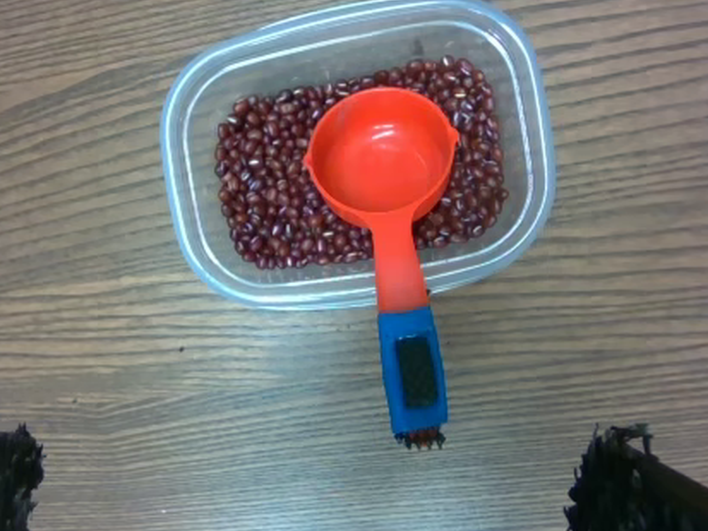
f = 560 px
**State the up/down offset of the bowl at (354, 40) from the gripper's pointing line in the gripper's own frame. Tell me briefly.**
Offset is 5.8 cm up.

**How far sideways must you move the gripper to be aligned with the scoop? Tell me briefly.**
That's 3.1 cm to the right.

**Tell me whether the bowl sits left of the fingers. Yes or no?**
No.

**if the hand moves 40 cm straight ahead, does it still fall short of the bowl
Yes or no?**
No.

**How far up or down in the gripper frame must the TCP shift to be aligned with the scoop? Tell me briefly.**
That's 0.5 cm up, gripper frame.

